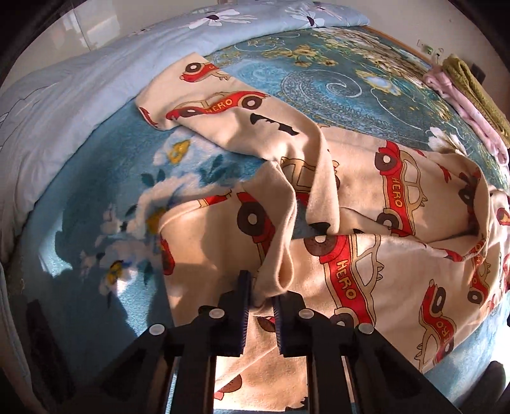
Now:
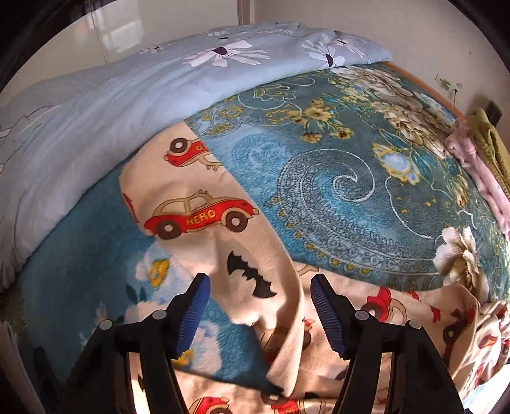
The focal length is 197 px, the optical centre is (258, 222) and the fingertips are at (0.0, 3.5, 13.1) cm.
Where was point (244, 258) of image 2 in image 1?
[264, 115]
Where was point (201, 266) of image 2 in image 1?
[224, 130]
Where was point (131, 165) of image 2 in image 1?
[148, 87]
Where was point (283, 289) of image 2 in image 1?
[304, 132]
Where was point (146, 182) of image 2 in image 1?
[163, 97]
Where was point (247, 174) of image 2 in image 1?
[254, 82]
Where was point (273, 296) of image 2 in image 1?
[296, 135]
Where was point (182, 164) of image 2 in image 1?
[197, 79]
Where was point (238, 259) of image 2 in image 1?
[259, 116]
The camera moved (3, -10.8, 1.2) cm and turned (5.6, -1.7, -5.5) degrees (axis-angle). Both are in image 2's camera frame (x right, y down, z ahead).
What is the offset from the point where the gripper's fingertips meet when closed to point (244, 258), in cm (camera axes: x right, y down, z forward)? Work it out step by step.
Same point in image 1: (264, 115)
Lens distortion: too large to triangulate
Depth: about 15.4 cm
Right of the camera = (x - centre x) * depth / focal length = (244 - 258) * 15.4 / 197 = -1.1 cm
Down from the camera = (y - centre y) * depth / focal length = (258 - 222) * 15.4 / 197 = 2.8 cm
Offset = (right, down, depth) - fingertips = (-1.1, 2.8, 15.4) - (0.0, 3.5, 13.1) = (-1.1, -0.7, 2.3) cm
Between the fingers? no
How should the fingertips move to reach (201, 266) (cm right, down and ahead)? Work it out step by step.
Same point in image 1: (224, 130)
Lens distortion: too large to triangulate
Depth: about 16.1 cm
Right of the camera: about -4.8 cm
Down from the camera: about 3.8 cm
Offset = (right, down, depth) - fingertips = (-4.8, 3.8, 16.1) - (0.0, 3.5, 13.1) = (-4.8, 0.3, 3.0) cm
Between the fingers? no
